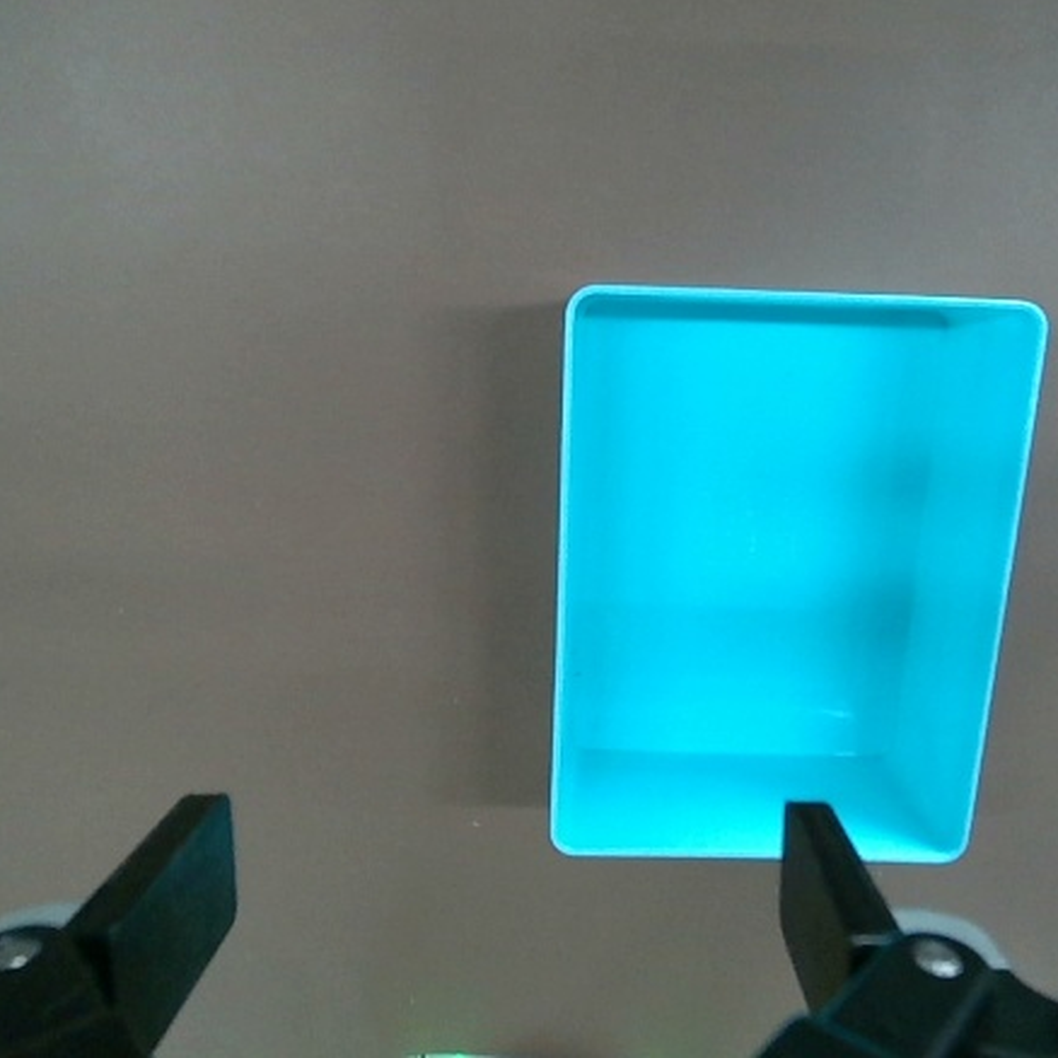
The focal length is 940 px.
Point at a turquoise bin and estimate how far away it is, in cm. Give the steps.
Location: (795, 467)
Opposite edges: (562, 568), (1009, 583)
Apparent size = sqrt((1009 - 562)^2 + (583 - 568)^2) = 447 px
Real size ≈ 25.9 cm
Distance from the camera = focal length * real size / apparent size = 940 * 25.9 / 447 = 54.5 cm
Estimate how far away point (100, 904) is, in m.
0.116
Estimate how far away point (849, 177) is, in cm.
54.3
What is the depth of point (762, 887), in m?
0.649
